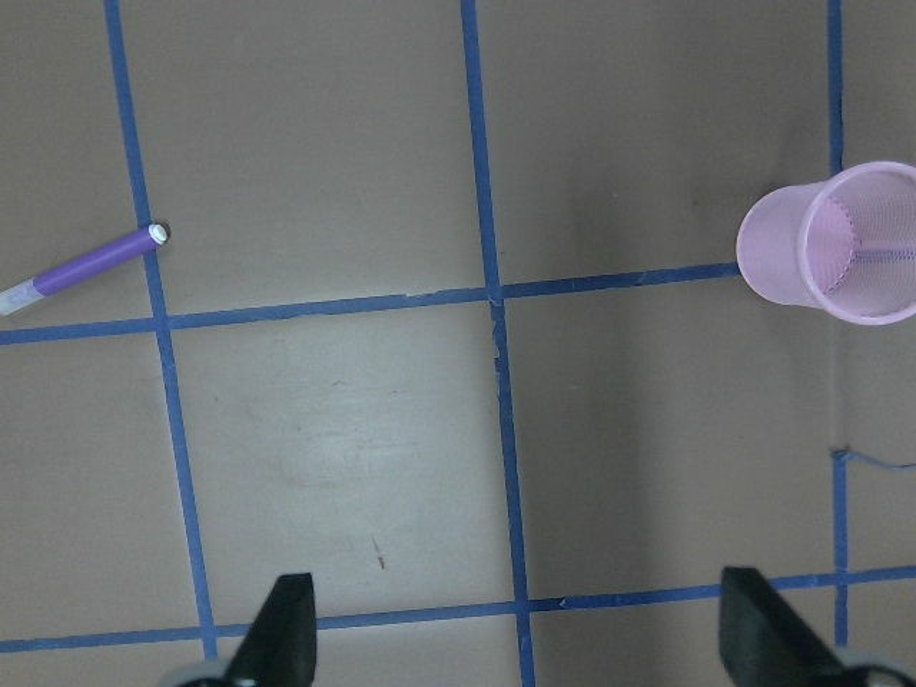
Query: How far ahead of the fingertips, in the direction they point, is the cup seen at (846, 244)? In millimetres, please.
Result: About 316 mm.
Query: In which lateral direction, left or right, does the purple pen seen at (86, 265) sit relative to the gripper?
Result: Confirmed: left.
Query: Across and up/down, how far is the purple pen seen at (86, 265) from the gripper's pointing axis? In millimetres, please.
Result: Move 275 mm left and 79 mm up.
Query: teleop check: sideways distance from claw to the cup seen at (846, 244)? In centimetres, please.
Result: Close to 25.3 cm right.
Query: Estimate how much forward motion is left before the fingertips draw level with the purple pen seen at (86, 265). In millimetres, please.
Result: Close to 307 mm.
